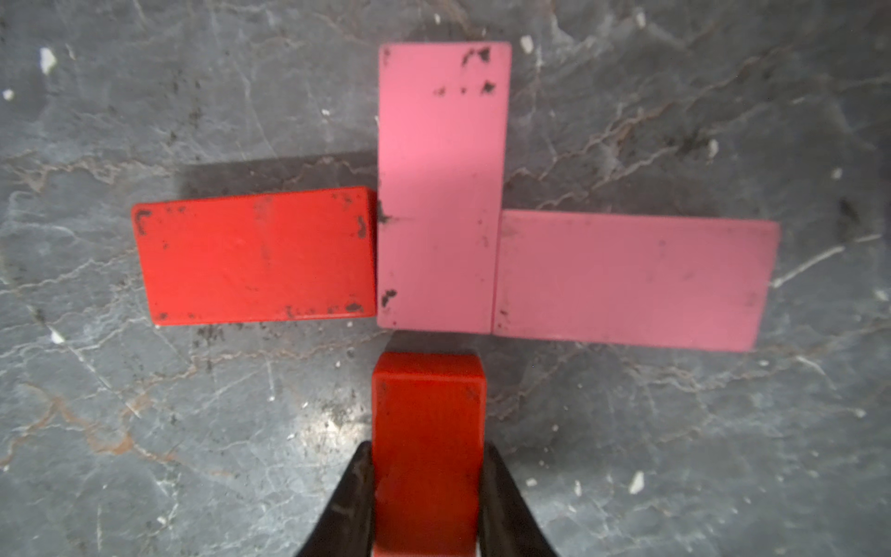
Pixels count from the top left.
**Question:** vertical gripper-frame offset to the small red painted rectangular block at <426, 423>, in m?
**Answer:** up by 0.020

**Question:** How much more forward travel do the fingers need to be level with the light pink flat rectangular block at <440, 193>, in m?
**Answer:** 0.011

**Question:** How far to the left or right of where the gripper is pointing is the light pink flat rectangular block at <440, 193>, in m?
**Answer:** right by 0.002

